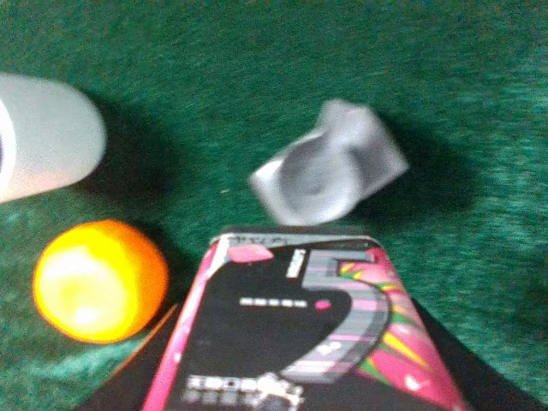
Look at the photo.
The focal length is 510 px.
1. Where should a robot be, right or left of the orange at pixel (98, 277), to push it away from the side edge of the picture it's nearest?
left
2. In top-left-origin pixel coordinates, would checking whether the y of the orange at pixel (98, 277) exceeds the y of the grey bottle at pixel (330, 163) return true?
yes
